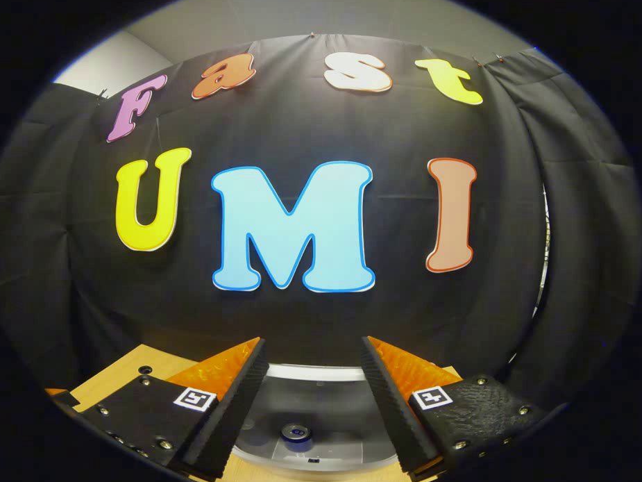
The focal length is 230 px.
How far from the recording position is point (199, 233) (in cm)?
44.3

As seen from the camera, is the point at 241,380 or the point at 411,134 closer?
the point at 241,380

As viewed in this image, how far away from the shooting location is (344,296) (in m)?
0.449

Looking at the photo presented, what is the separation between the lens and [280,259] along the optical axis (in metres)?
0.426

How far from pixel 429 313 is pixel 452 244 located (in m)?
0.200

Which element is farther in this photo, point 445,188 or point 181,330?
point 181,330

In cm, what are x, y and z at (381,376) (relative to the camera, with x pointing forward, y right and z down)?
(9.1, 3.2, 7.8)

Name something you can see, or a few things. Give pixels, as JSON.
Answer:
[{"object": "bin", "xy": [318, 461]}, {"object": "pop can", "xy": [297, 433]}]

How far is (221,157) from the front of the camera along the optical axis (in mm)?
431

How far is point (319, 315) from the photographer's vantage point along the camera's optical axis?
1.505ft

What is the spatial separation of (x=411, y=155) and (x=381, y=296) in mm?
352

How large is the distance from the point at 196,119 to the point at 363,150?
442 millimetres

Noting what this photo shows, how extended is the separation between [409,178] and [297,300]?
373mm

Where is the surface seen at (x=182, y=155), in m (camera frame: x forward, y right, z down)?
(0.432, -0.340, -0.243)

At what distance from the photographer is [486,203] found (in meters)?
0.435

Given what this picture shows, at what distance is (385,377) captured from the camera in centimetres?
8.7

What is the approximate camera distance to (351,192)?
0.415 metres

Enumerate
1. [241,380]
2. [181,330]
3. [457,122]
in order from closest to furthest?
[241,380]
[457,122]
[181,330]
